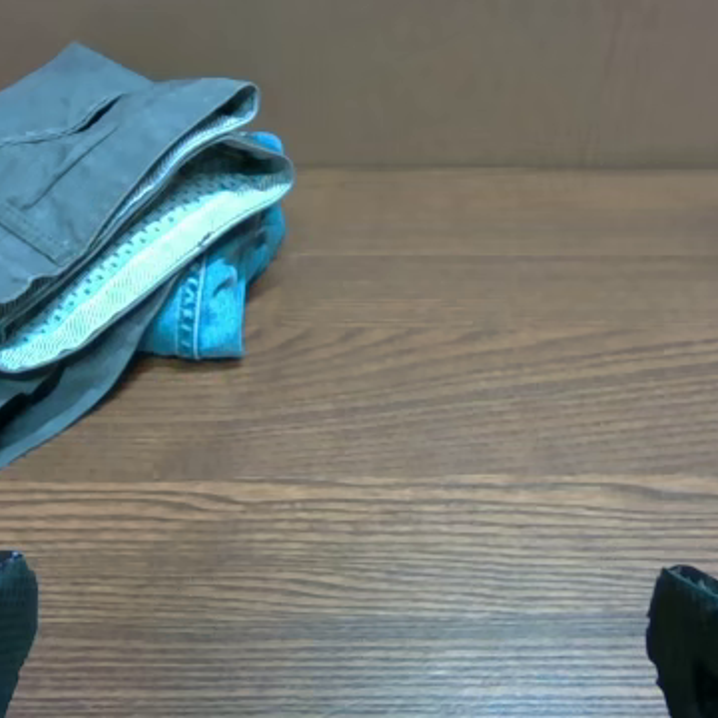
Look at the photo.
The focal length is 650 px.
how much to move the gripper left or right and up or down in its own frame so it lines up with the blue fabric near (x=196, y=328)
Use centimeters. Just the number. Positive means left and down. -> +8, +7
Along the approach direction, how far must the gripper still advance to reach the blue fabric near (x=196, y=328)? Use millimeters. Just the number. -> 263
